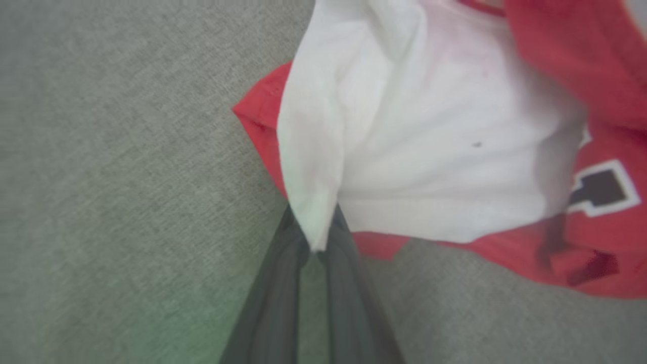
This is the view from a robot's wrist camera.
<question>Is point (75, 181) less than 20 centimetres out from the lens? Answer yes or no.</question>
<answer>yes</answer>
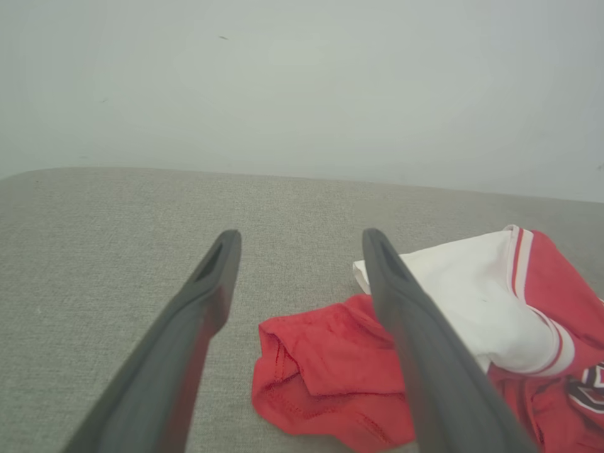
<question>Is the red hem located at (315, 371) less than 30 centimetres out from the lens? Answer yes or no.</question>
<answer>yes</answer>
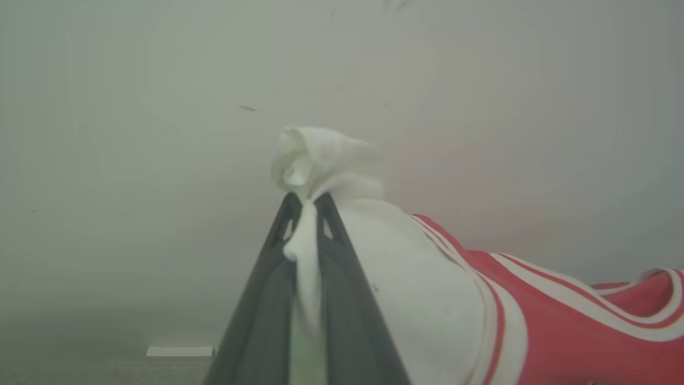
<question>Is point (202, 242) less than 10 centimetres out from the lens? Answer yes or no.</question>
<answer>no</answer>
